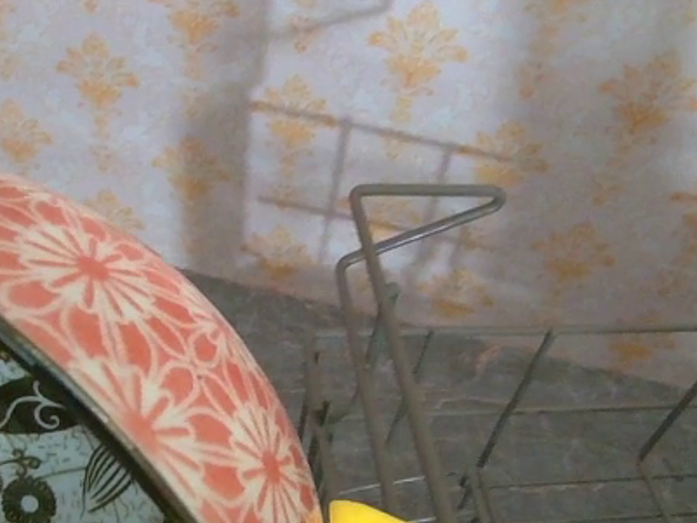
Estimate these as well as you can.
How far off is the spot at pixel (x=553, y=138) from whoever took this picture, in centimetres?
I'd estimate 44.4 centimetres.

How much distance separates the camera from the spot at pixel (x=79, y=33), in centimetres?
It's roughly 45.1 centimetres from the lens.

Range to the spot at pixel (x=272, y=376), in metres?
Approximately 0.491 metres.

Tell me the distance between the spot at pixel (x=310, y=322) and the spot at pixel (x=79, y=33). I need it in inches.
approx 10.5 inches

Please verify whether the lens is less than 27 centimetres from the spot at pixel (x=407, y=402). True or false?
true

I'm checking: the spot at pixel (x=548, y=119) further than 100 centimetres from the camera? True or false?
false

